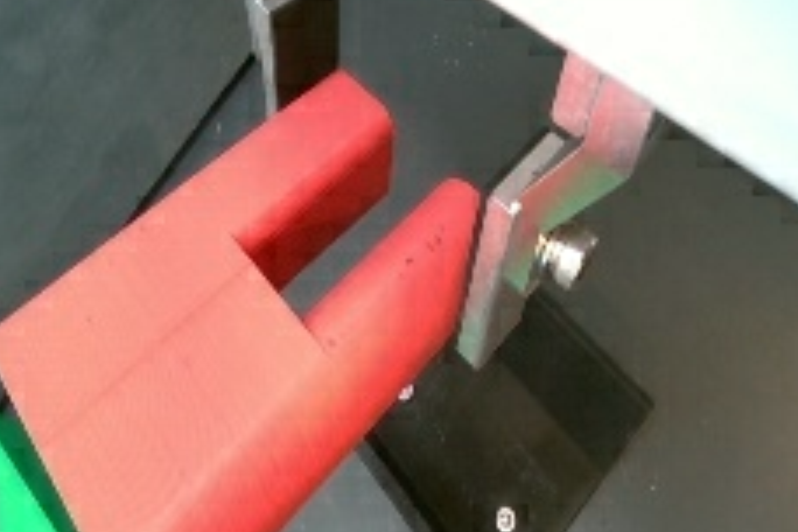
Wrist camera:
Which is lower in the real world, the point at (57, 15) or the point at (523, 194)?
The point at (57, 15).
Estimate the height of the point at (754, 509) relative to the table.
0 mm.
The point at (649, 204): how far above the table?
0 mm.
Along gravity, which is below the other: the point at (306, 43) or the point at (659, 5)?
The point at (306, 43).
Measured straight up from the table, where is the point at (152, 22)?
52 mm.
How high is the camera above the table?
306 mm.
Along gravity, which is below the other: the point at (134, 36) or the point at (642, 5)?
The point at (134, 36).
